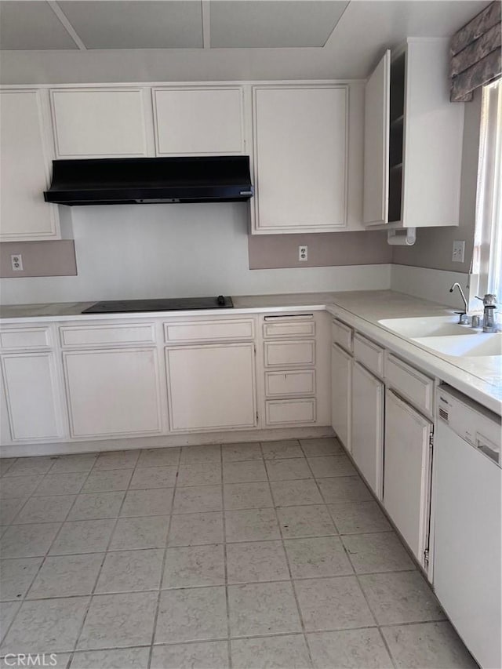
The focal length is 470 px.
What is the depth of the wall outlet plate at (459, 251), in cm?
241.6
